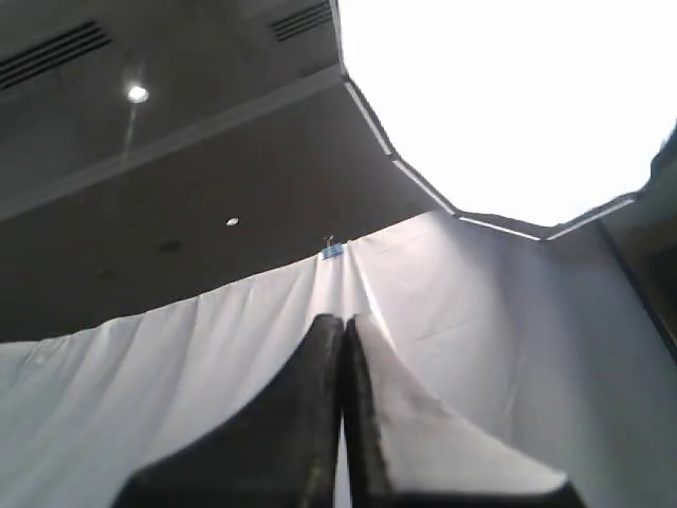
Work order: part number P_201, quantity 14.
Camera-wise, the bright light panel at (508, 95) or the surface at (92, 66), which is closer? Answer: bright light panel at (508, 95)
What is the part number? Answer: The part number is P_201.
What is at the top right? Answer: It is a large, bright white light panel.
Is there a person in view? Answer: No, there is no person in view.
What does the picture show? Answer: Looking up from a gripper, the picture shows white curtains hanging below a dark grey ceiling, with a large bright light panel at the upper right.
